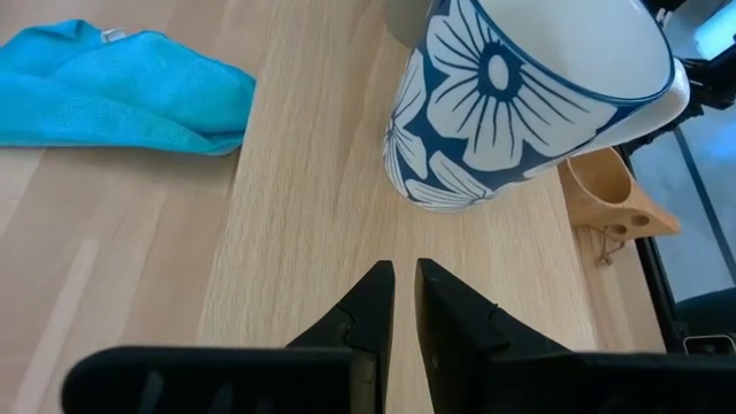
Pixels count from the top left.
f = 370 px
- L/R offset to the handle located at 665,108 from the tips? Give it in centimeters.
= 9.3 to the right
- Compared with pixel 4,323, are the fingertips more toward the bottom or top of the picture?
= top
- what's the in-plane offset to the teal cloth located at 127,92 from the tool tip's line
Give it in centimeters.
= 20.8 to the left, 4.4 up
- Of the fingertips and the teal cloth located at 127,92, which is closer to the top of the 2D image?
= the teal cloth located at 127,92
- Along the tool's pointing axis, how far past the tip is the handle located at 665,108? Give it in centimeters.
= 3.8
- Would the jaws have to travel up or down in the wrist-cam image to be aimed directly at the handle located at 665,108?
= up
